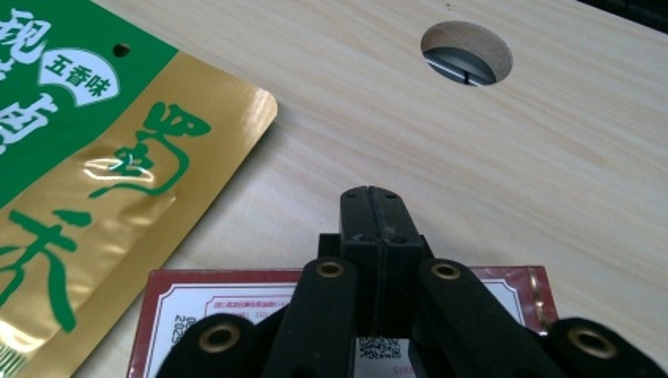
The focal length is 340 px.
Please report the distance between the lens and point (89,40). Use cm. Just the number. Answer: 15.6
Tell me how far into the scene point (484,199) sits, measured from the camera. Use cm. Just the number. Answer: 14.3
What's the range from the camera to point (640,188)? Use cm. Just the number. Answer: 15.0
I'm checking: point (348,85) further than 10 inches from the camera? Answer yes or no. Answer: No.
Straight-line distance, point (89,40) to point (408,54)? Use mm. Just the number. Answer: 154
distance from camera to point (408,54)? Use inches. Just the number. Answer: 7.1
